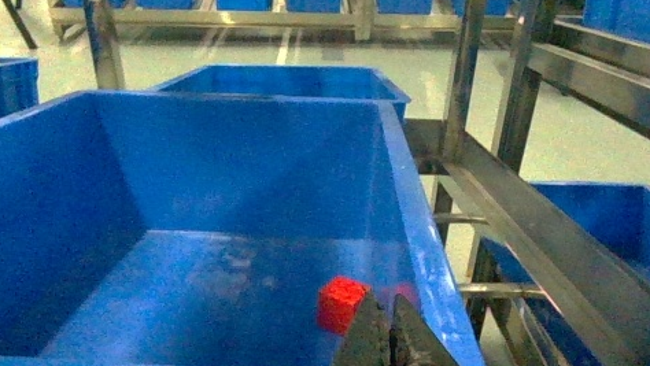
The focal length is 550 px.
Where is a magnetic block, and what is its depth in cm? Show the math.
Position in the image: (343, 303)
Endpoints: (324, 328), (350, 278)
Apparent size = √((350 − 324)² + (328 − 278)²) = 56 px
Actual size ≈ 5.0 cm
Distance from the camera = focal length × actual size / apparent size = 550 × 5.0 / 56 = 49.1 cm
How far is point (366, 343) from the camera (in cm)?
8.3
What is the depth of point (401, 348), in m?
0.08
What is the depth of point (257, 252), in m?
0.62
